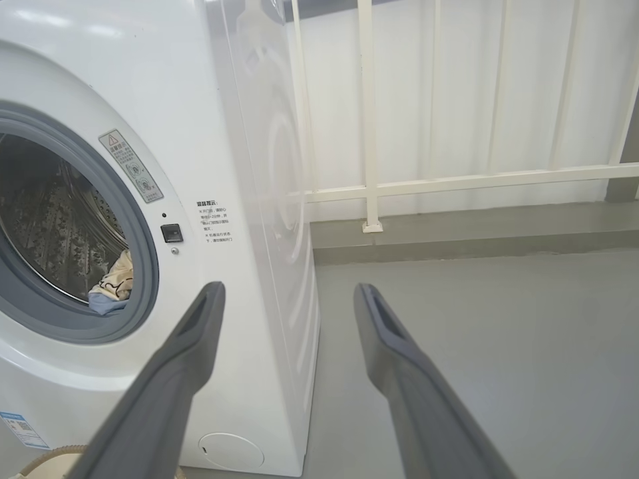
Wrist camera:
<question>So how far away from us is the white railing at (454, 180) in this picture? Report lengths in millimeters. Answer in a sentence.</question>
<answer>The white railing at (454, 180) is at a depth of 1237 mm.</answer>
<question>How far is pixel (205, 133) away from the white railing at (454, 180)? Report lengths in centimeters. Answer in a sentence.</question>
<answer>Measured in 3D, the distance from pixel (205, 133) to the white railing at (454, 180) is 110.9 cm.</answer>
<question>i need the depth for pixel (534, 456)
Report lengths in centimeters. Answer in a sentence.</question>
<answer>The depth of pixel (534, 456) is 54.2 cm.</answer>
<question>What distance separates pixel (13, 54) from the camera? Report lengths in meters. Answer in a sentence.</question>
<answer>Pixel (13, 54) is at a depth of 0.288 m.</answer>
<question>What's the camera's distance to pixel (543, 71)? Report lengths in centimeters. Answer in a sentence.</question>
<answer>The z-distance from the camera to pixel (543, 71) is 115.5 cm.</answer>
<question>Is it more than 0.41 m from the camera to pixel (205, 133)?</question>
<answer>No</answer>
